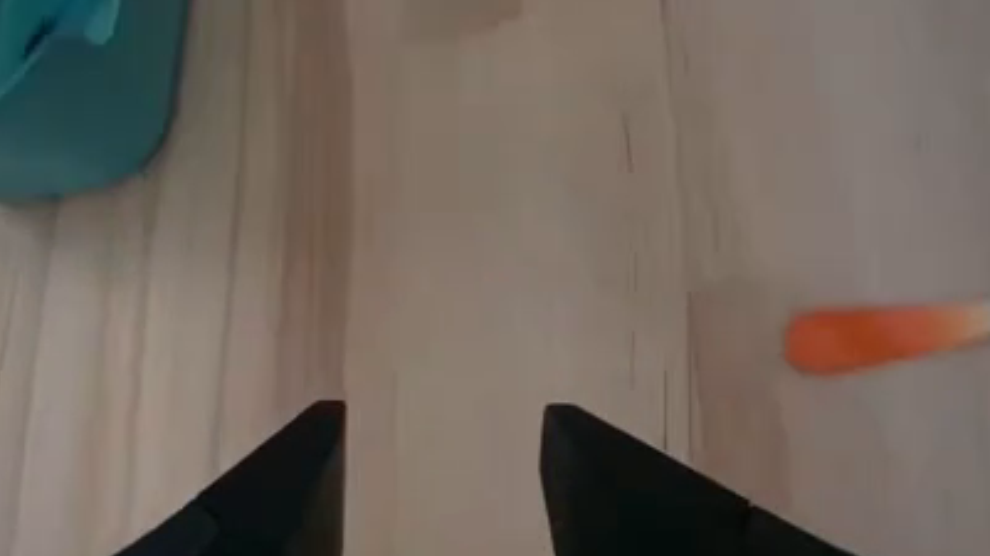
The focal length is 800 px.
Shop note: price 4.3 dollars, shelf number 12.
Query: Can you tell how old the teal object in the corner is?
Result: No, the photo can't tell me how old it is.
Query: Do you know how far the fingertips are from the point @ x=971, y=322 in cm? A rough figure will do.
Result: 17 cm in a straight line.
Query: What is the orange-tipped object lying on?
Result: It is lying on a pale surface with a wood-grain look.
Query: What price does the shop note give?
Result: 4.3 dollars
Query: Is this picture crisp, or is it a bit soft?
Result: It is a bit soft and blurry, especially around the orange-tipped object.
